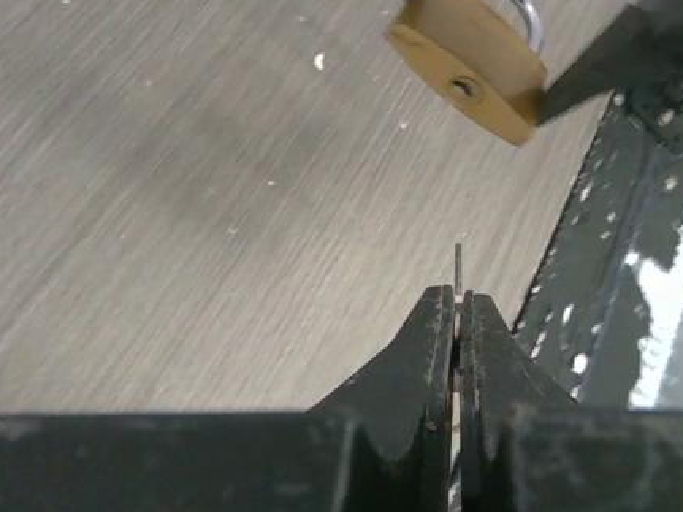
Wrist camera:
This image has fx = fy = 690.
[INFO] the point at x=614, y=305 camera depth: 46.2 centimeters
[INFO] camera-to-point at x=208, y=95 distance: 37.6 centimeters
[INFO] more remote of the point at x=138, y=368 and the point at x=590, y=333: the point at x=590, y=333
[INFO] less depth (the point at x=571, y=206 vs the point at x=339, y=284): the point at x=339, y=284
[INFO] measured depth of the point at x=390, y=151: 41.5 centimeters
